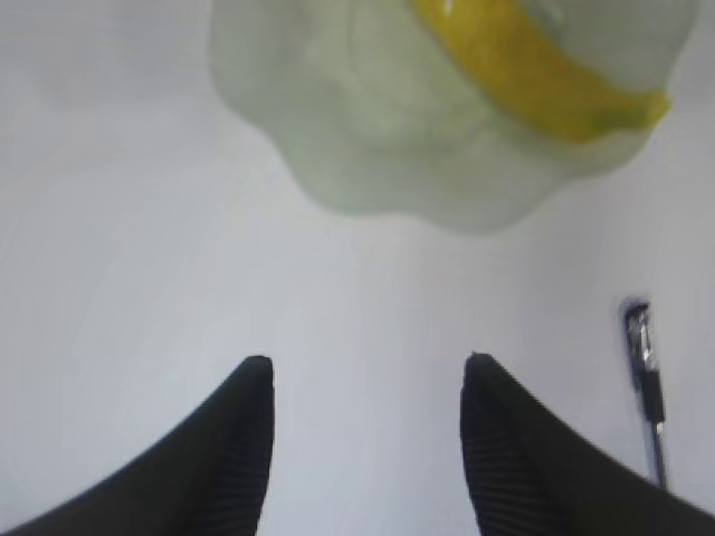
**After a 120 millimeters push forward along its pointing axis, is the end effector still shy of the plate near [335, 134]? Answer yes or no.**
yes

**After a 270 millimeters push forward along its pointing axis, is the end effector still shy of the banana? Answer yes or no.**
no

**So is the plate left of the fingers, or right of them?**
left

**How far laterally do the gripper fingers have to travel to be aligned with the banana?**
right 74 millimeters

**Should the arm shift up or down, in the image from its camera, to be aimed at the plate?**
up

